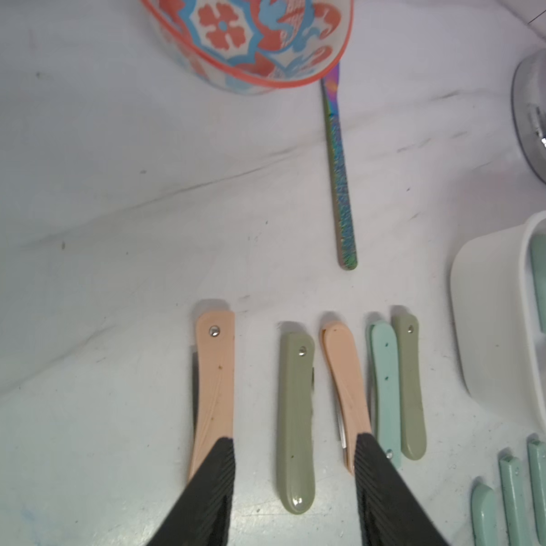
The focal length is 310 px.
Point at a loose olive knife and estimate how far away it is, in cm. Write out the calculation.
Pixel: (296, 378)
Edge pixels: (277, 421), (311, 420)
Size in pixels = √((311 - 277)² + (421 - 420)²) = 34 px
True size ≈ 2.1 cm
Depth = focal length · true size / size in pixels = 310 · 2.1 / 34 = 19.1 cm
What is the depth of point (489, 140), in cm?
31.1
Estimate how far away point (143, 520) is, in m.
0.151
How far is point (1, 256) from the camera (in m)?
0.134
